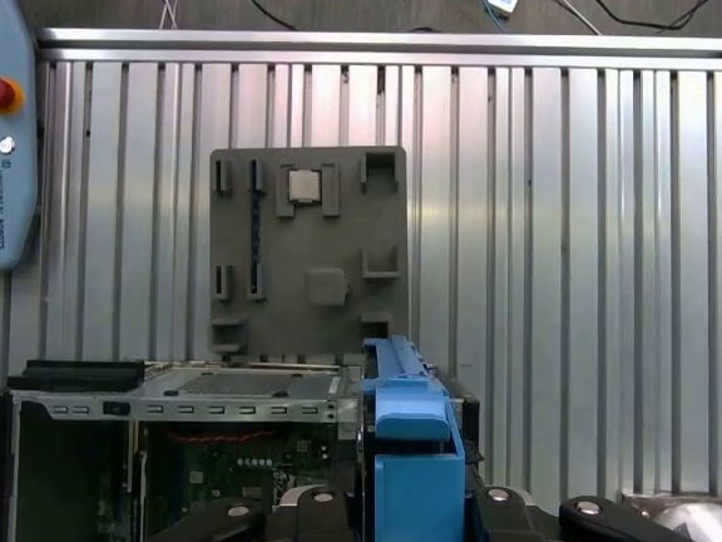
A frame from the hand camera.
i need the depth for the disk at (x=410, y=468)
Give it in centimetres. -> 12 cm
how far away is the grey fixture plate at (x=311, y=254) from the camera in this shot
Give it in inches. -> 21 in
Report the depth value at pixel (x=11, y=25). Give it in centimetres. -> 51 cm
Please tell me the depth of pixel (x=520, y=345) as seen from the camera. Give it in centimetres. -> 53 cm
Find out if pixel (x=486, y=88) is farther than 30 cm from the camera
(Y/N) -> Y
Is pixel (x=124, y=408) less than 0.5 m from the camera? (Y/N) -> Y
